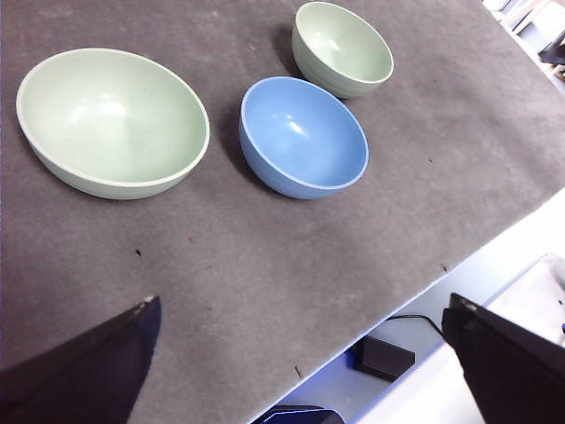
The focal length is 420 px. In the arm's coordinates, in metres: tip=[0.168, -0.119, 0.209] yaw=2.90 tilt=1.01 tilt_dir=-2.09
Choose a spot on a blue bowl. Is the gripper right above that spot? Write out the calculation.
Blue bowl: pixel (303, 137)
Where the gripper would land: (186, 420)
Offset right in the picture ≈ 0.085 m
Offset up in the picture ≈ 0.298 m
Picture right, in the arm's axes = (cos(yaw), sin(yaw)) = (cos(2.90), sin(2.90)) = (-0.971, 0.239)
Picture up, in the arm's axes = (-sin(yaw), cos(yaw)) = (-0.239, -0.971)
Move = offset right * picture right + offset up * picture up = 0.085 * (-0.971, 0.239) + 0.298 * (-0.239, -0.971) = (-0.154, -0.269) m
Goal = tip + move = (0.168, -0.119) + (-0.154, -0.269) = (0.014, -0.388) m
Length of the move = sqrt((-0.154)^2 + (-0.269)^2) = 0.310 m
Lined up (within 0.02 m)? 0.310 >= 0.02, so no
